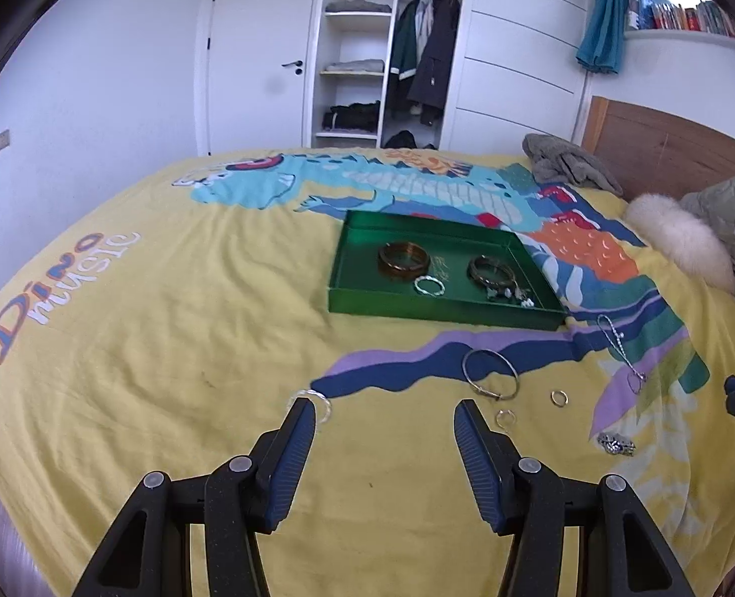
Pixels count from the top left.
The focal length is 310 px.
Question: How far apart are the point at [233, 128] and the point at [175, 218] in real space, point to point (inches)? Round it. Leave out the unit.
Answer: 79

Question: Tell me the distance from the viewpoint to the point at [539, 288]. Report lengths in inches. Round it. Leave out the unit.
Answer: 16

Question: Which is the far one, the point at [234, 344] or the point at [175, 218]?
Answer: point at [175, 218]

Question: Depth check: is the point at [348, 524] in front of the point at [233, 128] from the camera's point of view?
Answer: yep

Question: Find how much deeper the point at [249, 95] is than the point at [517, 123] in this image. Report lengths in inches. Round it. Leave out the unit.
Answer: 21

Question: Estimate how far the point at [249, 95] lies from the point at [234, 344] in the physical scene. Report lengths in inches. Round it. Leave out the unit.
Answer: 92

